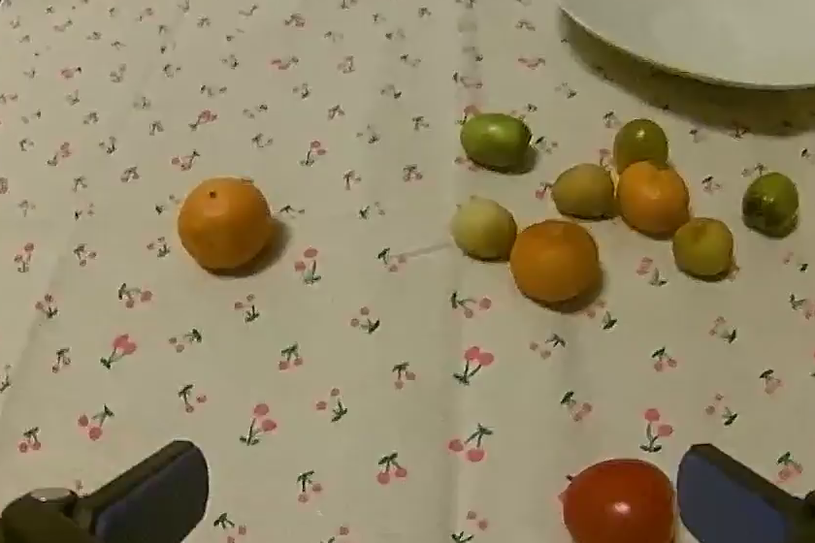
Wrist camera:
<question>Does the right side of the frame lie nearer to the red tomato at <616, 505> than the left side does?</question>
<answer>yes</answer>
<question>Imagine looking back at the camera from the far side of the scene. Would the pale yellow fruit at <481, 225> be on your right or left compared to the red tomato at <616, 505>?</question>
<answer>right</answer>
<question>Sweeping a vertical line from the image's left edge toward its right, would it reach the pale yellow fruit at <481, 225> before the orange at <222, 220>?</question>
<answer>no</answer>
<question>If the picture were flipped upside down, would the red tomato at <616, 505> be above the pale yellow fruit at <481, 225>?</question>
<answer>yes</answer>
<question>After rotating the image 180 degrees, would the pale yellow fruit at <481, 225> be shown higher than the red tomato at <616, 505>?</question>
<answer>no</answer>
